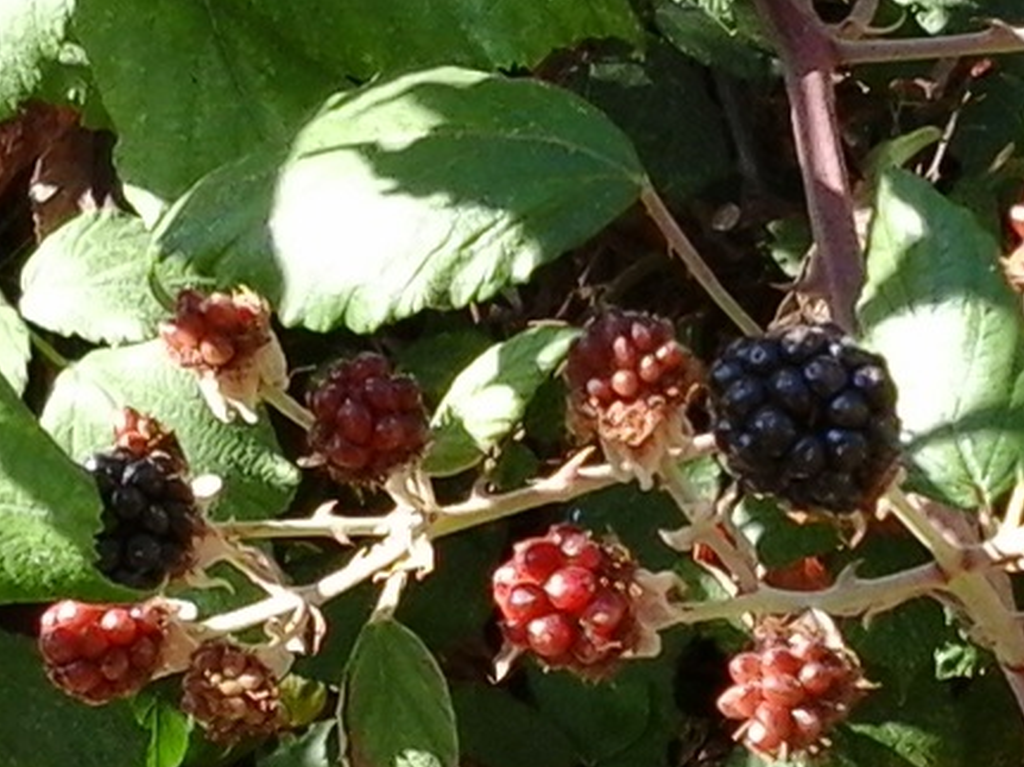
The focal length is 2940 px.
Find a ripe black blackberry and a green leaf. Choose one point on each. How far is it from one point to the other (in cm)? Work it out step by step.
Ripe black blackberry: pixel (806, 419), depth ≈ 24.5 cm
Green leaf: pixel (405, 198), depth ≈ 26.9 cm
Difference across the image ≈ 4.1 cm
Depth difference = 26.9 - 24.5 = 2.4 cm
Total distance = sqrt(difference across the image^2 + depth difference^2) = sqrt(4.1^2 + 2.4^2) = 4.8 cm
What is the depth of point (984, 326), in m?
0.27
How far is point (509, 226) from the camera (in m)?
0.27
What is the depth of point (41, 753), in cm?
35.4
